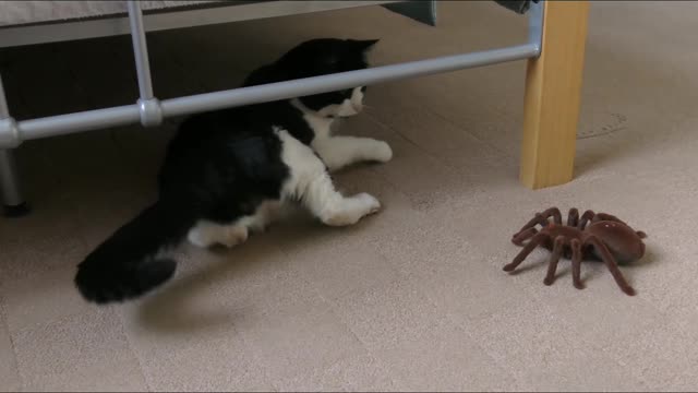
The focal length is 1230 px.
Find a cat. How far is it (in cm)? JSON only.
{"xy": [242, 174], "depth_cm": 156.5}
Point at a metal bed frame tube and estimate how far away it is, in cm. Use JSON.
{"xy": [266, 92], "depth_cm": 152.8}
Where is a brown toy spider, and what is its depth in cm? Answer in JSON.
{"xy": [580, 242], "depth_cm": 152.3}
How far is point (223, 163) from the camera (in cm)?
156.4
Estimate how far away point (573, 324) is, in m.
1.45
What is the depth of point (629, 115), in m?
2.02
